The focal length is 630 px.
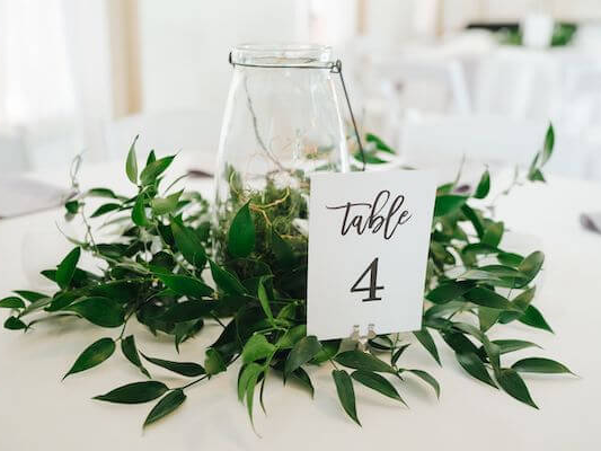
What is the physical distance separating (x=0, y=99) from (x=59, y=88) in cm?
20

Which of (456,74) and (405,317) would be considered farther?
(456,74)

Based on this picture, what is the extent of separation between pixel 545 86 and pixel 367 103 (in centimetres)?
101

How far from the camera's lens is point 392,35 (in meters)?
4.78

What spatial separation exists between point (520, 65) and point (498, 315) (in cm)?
273

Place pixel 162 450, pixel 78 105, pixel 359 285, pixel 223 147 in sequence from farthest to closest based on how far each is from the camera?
1. pixel 78 105
2. pixel 223 147
3. pixel 359 285
4. pixel 162 450

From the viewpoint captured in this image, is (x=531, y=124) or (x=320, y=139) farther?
(x=531, y=124)

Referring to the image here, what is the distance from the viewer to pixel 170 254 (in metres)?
0.61

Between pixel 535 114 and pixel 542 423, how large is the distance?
8.84ft

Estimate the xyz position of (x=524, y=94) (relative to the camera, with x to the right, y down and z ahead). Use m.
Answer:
(1.06, -0.62, 3.00)

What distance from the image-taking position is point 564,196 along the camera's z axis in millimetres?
1166

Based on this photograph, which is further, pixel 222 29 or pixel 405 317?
pixel 222 29

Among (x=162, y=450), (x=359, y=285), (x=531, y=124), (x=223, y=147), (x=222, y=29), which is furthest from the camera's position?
(x=222, y=29)

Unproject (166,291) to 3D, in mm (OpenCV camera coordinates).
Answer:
(-120, 59, 562)

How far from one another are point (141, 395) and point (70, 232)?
323mm

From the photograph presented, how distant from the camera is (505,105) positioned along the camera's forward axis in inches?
120

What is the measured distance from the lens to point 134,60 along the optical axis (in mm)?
2519

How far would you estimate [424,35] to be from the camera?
16.6 ft

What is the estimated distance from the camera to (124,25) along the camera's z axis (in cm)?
245

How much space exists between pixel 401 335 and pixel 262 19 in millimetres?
2683

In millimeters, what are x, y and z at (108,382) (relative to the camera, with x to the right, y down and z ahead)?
(-163, 133, 532)

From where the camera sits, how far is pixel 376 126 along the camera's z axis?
3.40 m

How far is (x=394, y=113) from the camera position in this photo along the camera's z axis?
316cm
